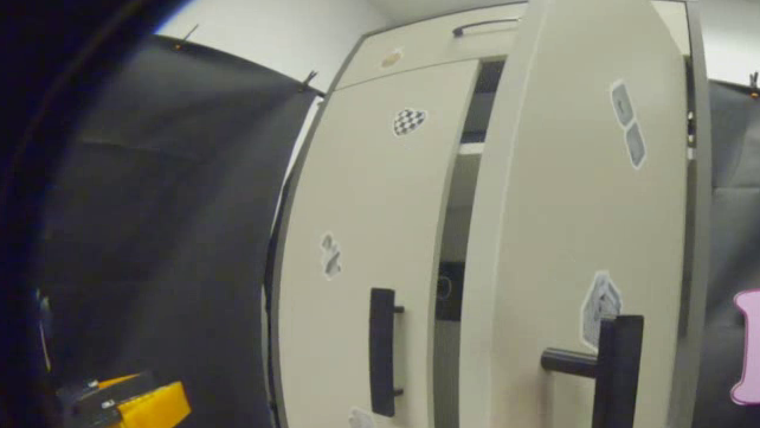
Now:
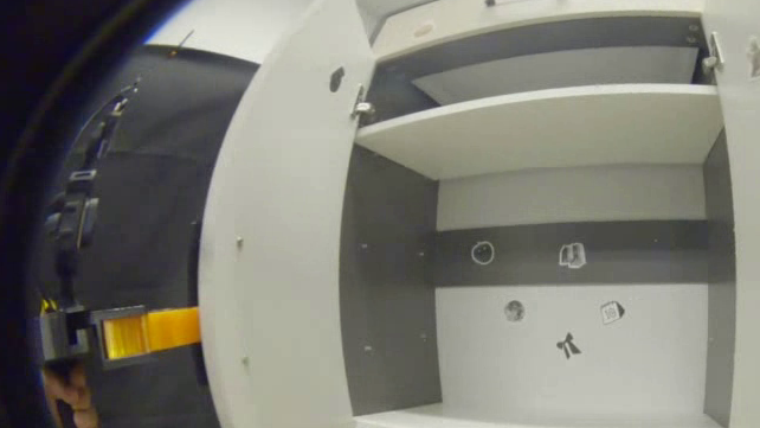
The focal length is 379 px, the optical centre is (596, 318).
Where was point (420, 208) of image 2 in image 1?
hidden
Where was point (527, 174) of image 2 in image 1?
hidden
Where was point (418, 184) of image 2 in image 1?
hidden
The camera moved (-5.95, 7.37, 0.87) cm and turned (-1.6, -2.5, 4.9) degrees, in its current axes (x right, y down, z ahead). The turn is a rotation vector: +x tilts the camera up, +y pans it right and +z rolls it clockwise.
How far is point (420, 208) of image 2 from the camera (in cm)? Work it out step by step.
In image 1: hidden, so can't triangulate
Depth by eye ~ 59.0 cm
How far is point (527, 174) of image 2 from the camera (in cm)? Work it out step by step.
In image 1: hidden, so can't triangulate
Depth by eye ~ 61.5 cm
